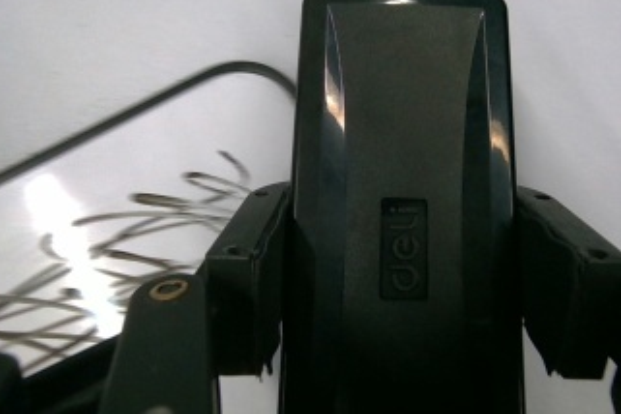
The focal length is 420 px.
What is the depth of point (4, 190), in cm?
11.1
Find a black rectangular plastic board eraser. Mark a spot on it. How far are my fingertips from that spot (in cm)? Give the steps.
Where the fingertips would meet: pixel (386, 206), depth ≈ 11.2 cm
Black rectangular plastic board eraser: pixel (403, 322), depth ≈ 7.5 cm
Forward = object depth − fingertip depth = 7.5 − 11.2 = -3.7 cm
Right of the fingertips ≈ 0.0 cm
Down from the fingertips ≈ 1.9 cm
Total distance = √(forward² + right² + down²) = √((-3.7)² + 0.0² + 1.9²) = 4.2 cm
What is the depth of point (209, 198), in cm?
11.6
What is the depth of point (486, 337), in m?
0.075
